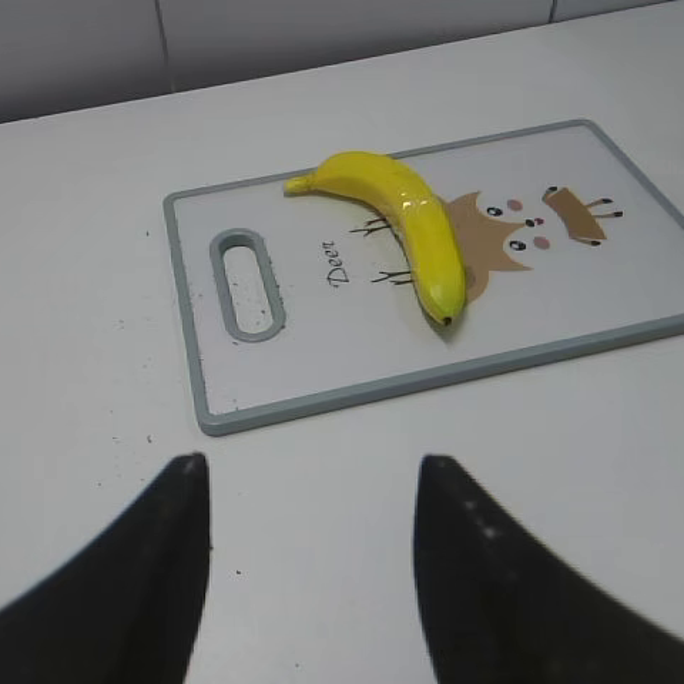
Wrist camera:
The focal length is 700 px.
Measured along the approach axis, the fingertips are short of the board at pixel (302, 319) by 31.9 cm.
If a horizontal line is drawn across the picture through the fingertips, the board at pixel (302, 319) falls above it.
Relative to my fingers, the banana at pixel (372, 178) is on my right.
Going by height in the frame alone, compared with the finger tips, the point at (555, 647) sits lower.
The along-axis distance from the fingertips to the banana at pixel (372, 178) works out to 40.0 cm.
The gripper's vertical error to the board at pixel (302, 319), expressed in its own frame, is 8.7 cm down.
